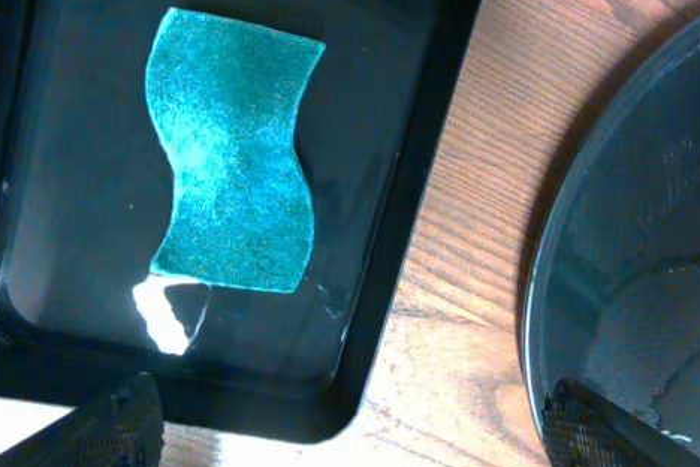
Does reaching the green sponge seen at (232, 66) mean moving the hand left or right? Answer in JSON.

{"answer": "left"}

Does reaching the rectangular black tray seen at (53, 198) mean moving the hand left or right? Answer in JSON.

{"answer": "left"}

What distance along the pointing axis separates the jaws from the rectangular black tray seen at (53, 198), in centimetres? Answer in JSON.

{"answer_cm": 13.5}

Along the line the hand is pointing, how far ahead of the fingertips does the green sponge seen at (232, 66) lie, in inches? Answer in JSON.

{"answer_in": 5.6}

